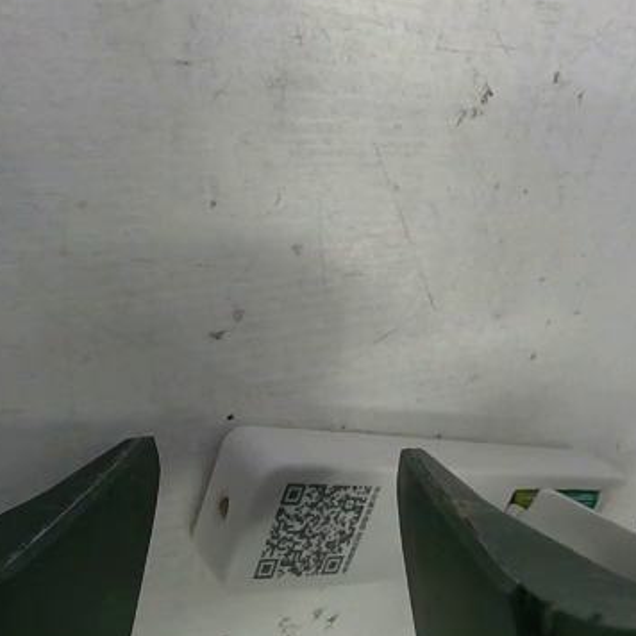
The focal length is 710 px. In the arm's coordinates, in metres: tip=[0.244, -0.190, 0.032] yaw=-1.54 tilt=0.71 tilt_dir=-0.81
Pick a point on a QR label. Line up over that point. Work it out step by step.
QR label: at (320, 518)
Going straight down, the gripper lands at: (263, 450)
Gap right in the picture ≈ 0.011 m
Gap up in the picture ≈ -0.019 m
Picture right, in the arm's axes = (cos(yaw), sin(yaw)) = (cos(-1.54), sin(-1.54)) = (0.031, -1.000)
Picture up, in the arm's axes = (-sin(yaw), cos(yaw)) = (1.000, 0.031)
Move = gap right · picture right + gap up · picture up = 0.011 · (0.031, -1.000) + (-0.019) · (1.000, 0.031) = (-0.019, -0.012) m
Target = tip + move = (0.244, -0.190) + (-0.019, -0.012) = (0.225, -0.202) m
Distance to move = √((-0.019)² + (-0.012)²) = 0.022 m
Lined up to begin with (within 0.02 m)? 0.022 ≥ 0.02, so no
